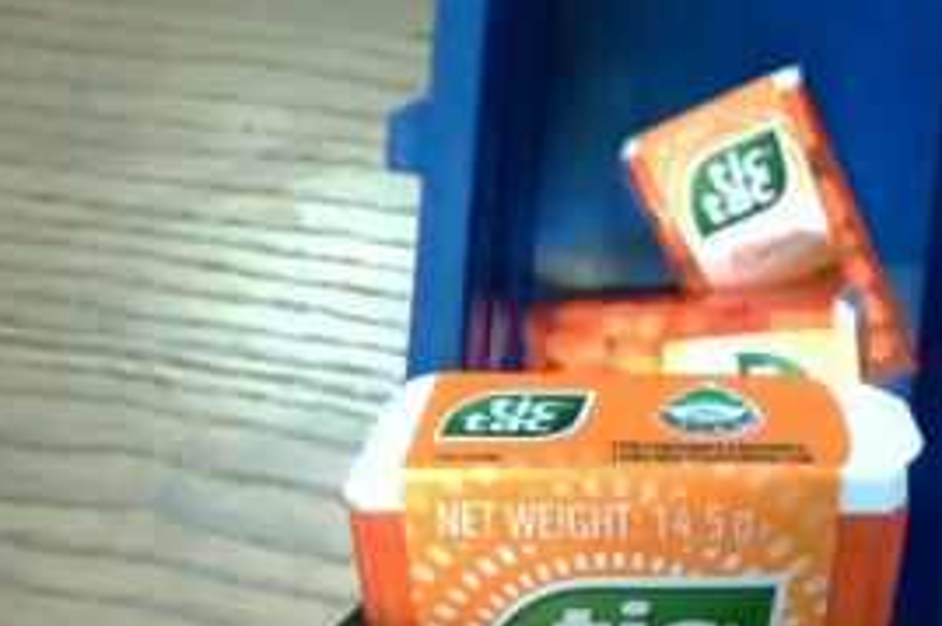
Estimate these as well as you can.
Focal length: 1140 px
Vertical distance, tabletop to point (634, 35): 0.000 m
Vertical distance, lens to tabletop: 0.236 m
